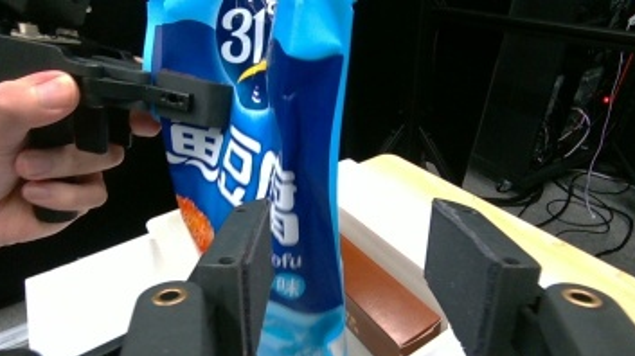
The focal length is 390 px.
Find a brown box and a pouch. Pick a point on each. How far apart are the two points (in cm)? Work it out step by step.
Brown box: at (385, 311), depth ≈ 33.9 cm
Pouch: at (295, 135), depth ≈ 15.2 cm
Difference in the image plane ≈ 13.3 cm
Depth difference = 33.9 - 15.2 = 18.7 cm
Straight-line distance = √(difference in the image plane² + depth difference²) = √(13.3² + 18.7²) = 22.9 cm
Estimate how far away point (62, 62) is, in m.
0.186
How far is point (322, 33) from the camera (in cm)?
13.4
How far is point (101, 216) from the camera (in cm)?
126.5
